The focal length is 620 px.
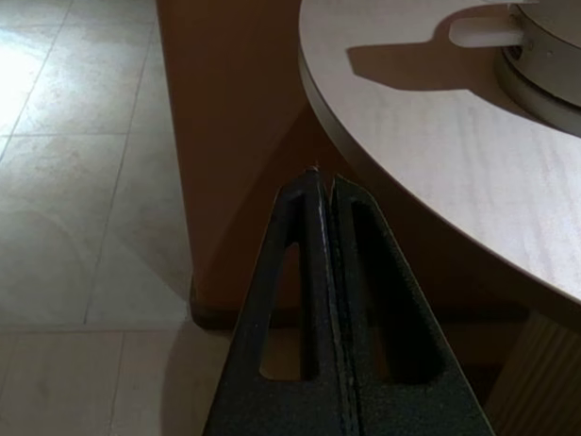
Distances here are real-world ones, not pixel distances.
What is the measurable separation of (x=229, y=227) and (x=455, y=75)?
635 mm

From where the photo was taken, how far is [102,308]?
45.38 inches

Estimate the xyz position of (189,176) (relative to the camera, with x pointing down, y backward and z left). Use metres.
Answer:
(-0.061, -0.901, 0.149)

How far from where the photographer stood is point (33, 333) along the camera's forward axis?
1.109 m

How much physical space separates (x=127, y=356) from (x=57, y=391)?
13.0cm

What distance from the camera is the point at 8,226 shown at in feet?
4.253

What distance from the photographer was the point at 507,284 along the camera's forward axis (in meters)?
0.280

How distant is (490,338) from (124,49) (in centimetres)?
131.4

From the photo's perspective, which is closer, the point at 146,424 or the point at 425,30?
the point at 425,30

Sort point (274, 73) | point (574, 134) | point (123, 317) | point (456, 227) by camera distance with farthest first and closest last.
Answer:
point (123, 317) > point (274, 73) > point (574, 134) > point (456, 227)

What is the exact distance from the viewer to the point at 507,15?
0.342 meters

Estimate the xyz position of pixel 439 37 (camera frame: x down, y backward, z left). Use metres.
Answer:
(-0.121, -0.417, -0.100)

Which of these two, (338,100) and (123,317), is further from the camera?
(123,317)

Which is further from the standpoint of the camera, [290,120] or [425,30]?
[290,120]

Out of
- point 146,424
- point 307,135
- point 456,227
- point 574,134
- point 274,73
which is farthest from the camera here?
point 146,424

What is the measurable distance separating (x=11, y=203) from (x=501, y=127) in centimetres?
124.6

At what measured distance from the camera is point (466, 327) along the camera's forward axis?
1.137m

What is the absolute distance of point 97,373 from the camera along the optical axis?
3.470 ft

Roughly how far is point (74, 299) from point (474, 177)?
1.008 m

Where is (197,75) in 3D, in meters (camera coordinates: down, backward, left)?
(-0.181, -0.782, 0.118)

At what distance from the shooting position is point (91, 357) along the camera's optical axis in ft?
3.546

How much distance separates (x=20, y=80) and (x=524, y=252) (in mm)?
1713

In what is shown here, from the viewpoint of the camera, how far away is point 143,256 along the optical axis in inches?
49.02
